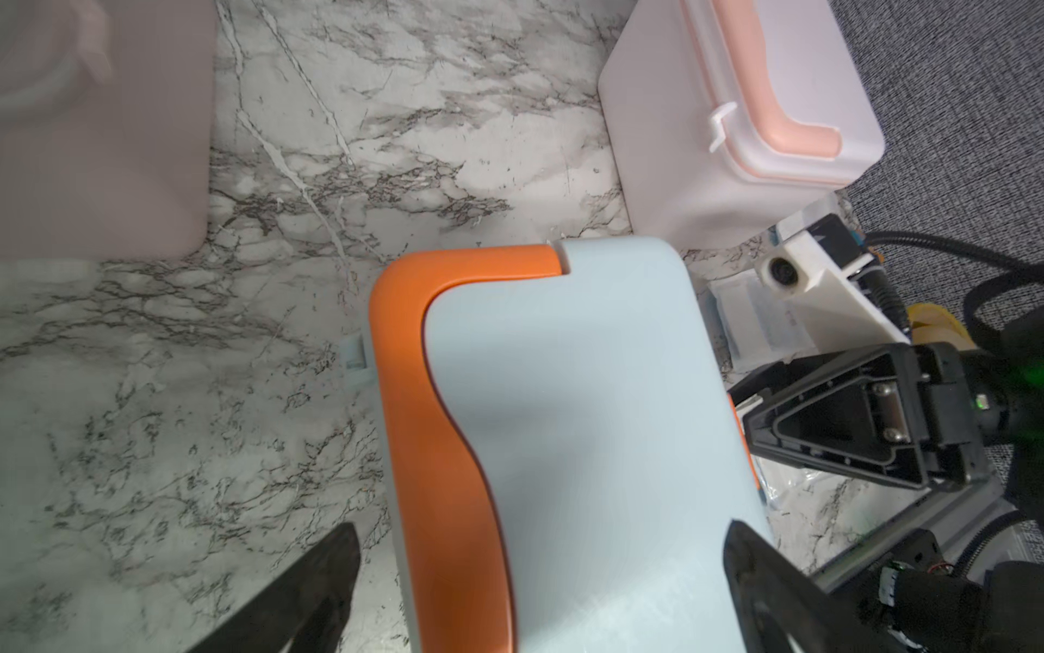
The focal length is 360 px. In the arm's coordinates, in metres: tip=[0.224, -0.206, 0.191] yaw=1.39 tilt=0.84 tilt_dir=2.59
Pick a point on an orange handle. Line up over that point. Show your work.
Orange handle: pixel (418, 396)
Where the gripper would land: (491, 514)
Offset right in the image ≈ -0.028 m
Offset up in the image ≈ 0.039 m
Image right, in the arm's axes = (cos(yaw), sin(yaw)) = (cos(1.39), sin(1.39)) = (0.180, 0.984)
Image up, in the arm's axes = (-sin(yaw), cos(yaw)) = (-0.984, 0.180)
Move = offset right × image right + offset up × image up = -0.028 × (0.180, 0.984) + 0.039 × (-0.984, 0.180) = (-0.043, -0.021) m
New position = tip + move = (0.224, -0.206) + (-0.043, -0.021) = (0.181, -0.227) m
Length of the move = √((-0.043)² + (-0.021)²) = 0.048 m
Lined up to begin with (within 0.02 m)? 0.048 ≥ 0.02, so no
